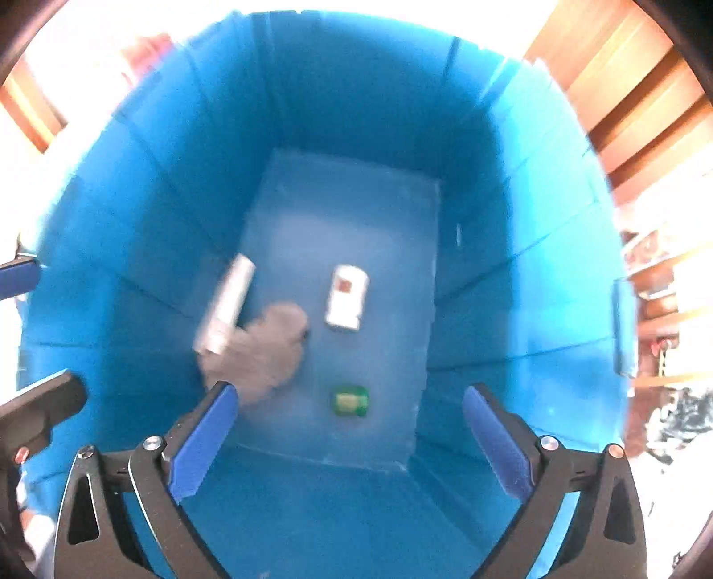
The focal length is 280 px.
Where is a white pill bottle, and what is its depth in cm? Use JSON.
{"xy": [346, 297], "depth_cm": 37.2}
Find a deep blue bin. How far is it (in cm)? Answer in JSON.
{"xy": [134, 214], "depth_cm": 17.8}
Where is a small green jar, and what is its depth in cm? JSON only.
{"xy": [350, 401], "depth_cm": 34.4}
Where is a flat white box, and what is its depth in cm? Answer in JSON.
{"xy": [226, 307], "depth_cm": 34.7}
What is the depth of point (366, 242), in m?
0.430
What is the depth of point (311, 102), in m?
0.332
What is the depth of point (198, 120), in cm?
22.1
